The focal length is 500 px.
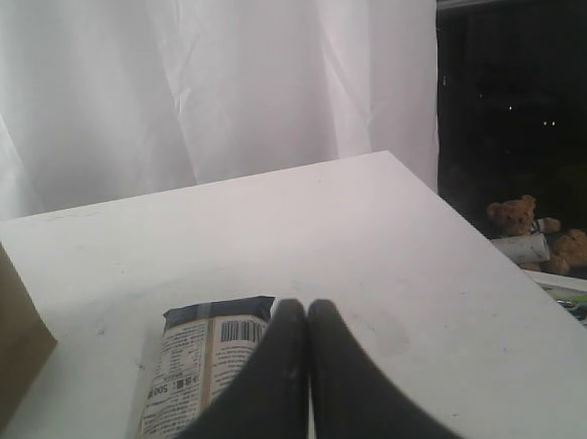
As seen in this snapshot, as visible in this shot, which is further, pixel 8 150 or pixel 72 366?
pixel 8 150

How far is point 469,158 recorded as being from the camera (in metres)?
1.989

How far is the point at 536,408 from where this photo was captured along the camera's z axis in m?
0.326

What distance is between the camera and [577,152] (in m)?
2.087

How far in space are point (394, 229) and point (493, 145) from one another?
63.94 inches

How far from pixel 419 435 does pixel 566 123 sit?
226.7 cm

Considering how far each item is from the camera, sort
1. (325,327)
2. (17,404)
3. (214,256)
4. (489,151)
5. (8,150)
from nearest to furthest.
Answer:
(325,327), (17,404), (214,256), (8,150), (489,151)

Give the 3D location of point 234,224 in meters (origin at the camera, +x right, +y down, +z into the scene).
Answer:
(-0.073, 0.006, 0.624)

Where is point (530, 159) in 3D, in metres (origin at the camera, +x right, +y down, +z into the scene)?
(0.982, -0.247, 2.063)

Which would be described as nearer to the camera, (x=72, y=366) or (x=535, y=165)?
(x=72, y=366)

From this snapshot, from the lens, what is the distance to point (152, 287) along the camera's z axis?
51.9 centimetres

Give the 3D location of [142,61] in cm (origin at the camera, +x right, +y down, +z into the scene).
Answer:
(-22.5, -23.8, 74.6)

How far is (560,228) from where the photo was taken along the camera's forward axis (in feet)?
5.678

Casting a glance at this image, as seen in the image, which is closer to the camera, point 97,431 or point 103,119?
point 97,431

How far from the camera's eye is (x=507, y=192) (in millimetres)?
2028

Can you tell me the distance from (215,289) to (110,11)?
0.460m

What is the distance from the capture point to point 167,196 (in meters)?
0.734

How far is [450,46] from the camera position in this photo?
1557 millimetres

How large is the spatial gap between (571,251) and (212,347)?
5.159 ft

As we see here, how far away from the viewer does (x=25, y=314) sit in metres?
0.409

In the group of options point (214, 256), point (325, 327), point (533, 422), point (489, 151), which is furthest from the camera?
point (489, 151)

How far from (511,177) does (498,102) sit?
39.2 centimetres

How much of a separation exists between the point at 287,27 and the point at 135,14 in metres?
0.222
